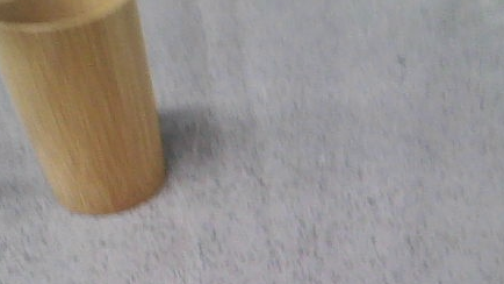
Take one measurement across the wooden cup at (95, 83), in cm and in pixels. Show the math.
Physical size ≈ 7.5 cm
Edge pixels: (14, 102), (148, 72)
Apparent size = sqrt((148 - 14)^2 + (102 - 72)^2) = 137 px
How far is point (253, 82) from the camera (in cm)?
48.0
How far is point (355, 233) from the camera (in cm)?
35.8
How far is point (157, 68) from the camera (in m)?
0.50
